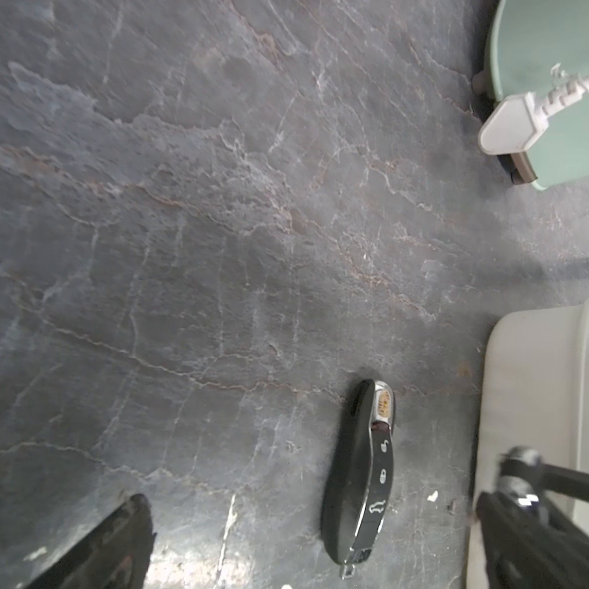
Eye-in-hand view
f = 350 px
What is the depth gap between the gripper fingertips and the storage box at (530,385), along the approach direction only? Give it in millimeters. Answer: 120 millimeters
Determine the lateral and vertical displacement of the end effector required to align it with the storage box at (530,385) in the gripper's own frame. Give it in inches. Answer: Right 5.6 inches / down 2.2 inches
